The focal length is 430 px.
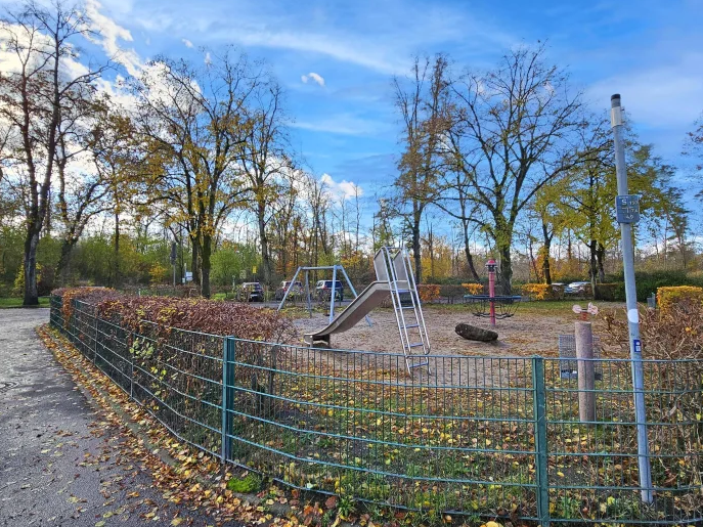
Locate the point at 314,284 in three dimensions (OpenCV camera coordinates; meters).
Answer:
(-2.67, 1.59, 31.79)

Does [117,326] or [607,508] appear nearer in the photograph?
[607,508]

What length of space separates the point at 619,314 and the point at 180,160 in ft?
60.5

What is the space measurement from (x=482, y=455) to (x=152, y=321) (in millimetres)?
3897

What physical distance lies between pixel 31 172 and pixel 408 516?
28701mm

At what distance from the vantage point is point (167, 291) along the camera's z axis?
860 inches

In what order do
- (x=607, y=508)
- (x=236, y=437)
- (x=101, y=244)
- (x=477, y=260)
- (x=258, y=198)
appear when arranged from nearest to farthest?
(x=607, y=508) < (x=236, y=437) < (x=258, y=198) < (x=101, y=244) < (x=477, y=260)

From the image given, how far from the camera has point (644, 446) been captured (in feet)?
8.96

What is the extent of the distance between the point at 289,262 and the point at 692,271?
1258 inches

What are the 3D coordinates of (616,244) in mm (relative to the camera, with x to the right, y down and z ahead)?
(17909, -1310, 27955)

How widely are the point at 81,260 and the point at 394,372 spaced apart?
35.4 metres

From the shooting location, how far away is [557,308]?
848 inches

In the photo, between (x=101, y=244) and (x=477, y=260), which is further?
(x=477, y=260)

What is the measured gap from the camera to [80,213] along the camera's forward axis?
24897mm

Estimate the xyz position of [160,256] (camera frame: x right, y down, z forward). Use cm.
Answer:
(-1836, -68, 4225)

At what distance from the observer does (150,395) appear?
523cm

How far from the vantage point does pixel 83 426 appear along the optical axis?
512 cm

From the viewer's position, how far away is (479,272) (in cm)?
5426

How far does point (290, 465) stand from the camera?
3295mm

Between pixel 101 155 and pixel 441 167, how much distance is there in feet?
61.7

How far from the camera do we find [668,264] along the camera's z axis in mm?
38030

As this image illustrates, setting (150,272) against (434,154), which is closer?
(434,154)

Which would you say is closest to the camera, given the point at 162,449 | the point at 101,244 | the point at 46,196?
the point at 162,449
